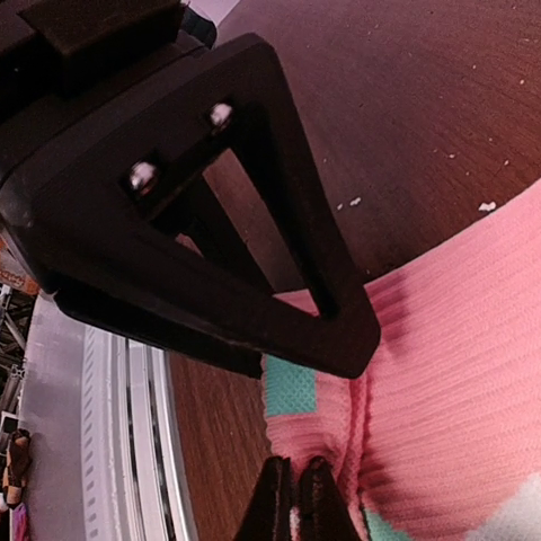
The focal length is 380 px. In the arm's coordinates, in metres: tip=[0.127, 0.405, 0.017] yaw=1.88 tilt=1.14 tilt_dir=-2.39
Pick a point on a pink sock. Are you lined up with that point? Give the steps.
Pink sock: pixel (491, 423)
Spot straight below the gripper: (326, 472)
Offset right in the image ≈ 0.052 m
Offset up in the image ≈ 0.005 m
Image right, in the arm's axes = (cos(yaw), sin(yaw)) = (cos(1.88), sin(1.88)) = (-0.304, 0.953)
Image up, in the arm's axes = (-sin(yaw), cos(yaw)) = (-0.953, -0.304)
Move = offset right × image right + offset up × image up = 0.052 × (-0.304, 0.953) + 0.005 × (-0.953, -0.304) = (-0.021, 0.048) m
Target = tip + move = (0.127, 0.405) + (-0.021, 0.048) = (0.106, 0.453) m
Distance to move = √((-0.021)² + 0.048²) = 0.052 m
Lined up (within 0.02 m)? 0.052 ≥ 0.02, so no
